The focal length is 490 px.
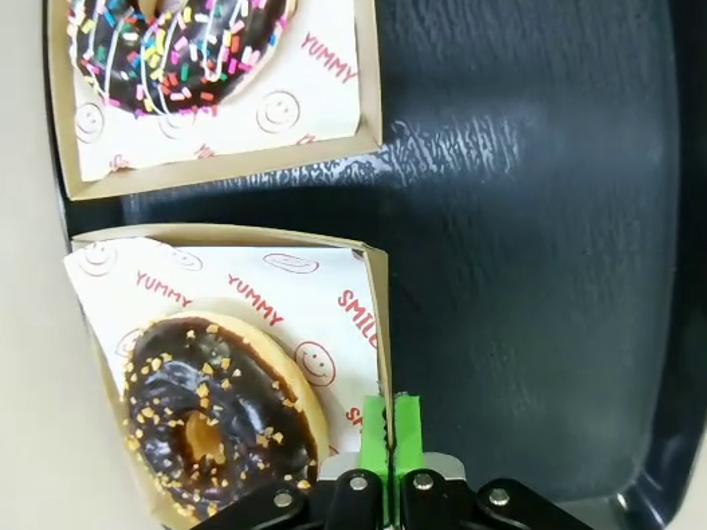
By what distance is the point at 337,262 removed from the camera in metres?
0.14

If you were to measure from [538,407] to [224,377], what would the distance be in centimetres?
14.5

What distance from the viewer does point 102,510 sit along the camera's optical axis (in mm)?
278

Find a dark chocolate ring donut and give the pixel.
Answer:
[218, 416]

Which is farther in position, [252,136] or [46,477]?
[46,477]

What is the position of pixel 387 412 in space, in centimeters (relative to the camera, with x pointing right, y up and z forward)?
(0.9, -4.1, 13.1)

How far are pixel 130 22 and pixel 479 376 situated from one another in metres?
0.20

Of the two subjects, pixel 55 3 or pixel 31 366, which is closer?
pixel 55 3

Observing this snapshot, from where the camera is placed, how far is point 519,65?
0.557 feet

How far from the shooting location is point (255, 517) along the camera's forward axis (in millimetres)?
89

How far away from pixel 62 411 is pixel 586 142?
0.32 metres

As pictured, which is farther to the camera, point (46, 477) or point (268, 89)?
point (46, 477)

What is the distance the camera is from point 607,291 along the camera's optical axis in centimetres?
18.9

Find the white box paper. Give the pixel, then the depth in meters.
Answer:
(303, 303), 0.149 meters

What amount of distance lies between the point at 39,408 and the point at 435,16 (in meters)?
0.31

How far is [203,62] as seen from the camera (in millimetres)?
149

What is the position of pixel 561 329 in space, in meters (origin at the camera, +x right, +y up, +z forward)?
(0.090, -0.027, 0.196)

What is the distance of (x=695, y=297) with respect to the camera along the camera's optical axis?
175 millimetres

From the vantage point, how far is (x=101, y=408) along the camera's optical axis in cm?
24.7
